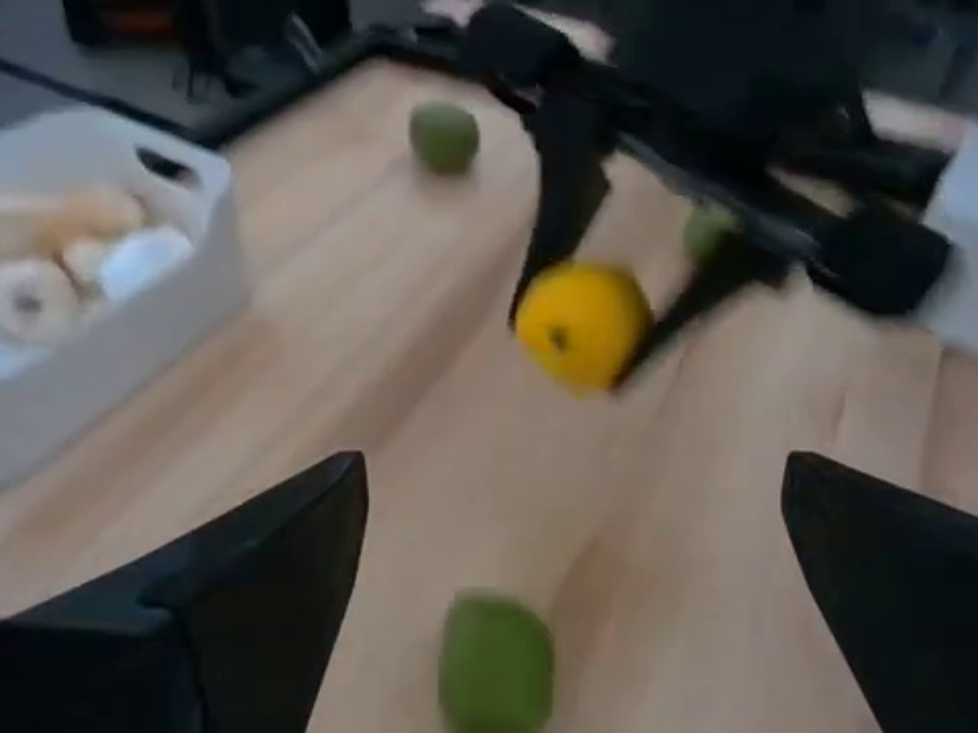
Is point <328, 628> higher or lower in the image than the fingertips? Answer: Lower
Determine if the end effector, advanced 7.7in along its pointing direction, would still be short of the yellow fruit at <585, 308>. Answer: No
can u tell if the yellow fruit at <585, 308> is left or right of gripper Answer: Right
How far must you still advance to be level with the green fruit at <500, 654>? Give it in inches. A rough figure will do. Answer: Around 3in
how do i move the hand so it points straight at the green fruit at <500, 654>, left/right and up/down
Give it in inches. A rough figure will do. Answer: 1in left, 5in down
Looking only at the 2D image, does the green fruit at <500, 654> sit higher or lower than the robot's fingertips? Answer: Lower
